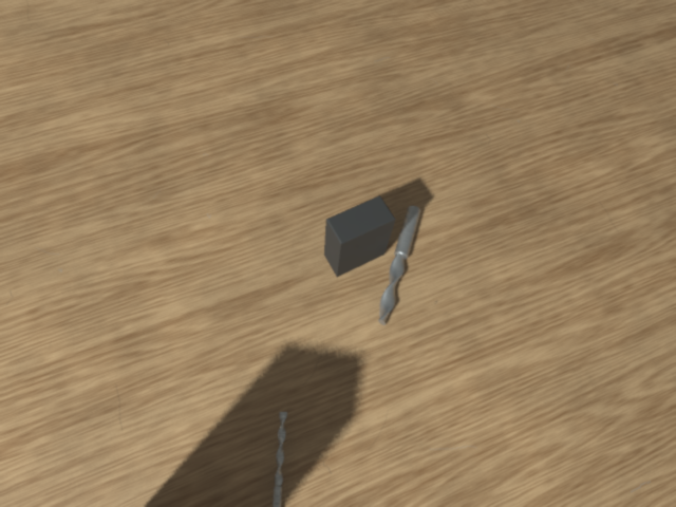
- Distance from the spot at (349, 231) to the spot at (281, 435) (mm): 128
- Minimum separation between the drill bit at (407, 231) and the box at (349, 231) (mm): 6
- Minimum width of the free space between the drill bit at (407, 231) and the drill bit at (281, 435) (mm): 81
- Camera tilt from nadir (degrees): 25
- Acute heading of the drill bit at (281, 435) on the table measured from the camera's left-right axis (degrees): 89
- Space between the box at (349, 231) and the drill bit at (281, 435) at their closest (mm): 95
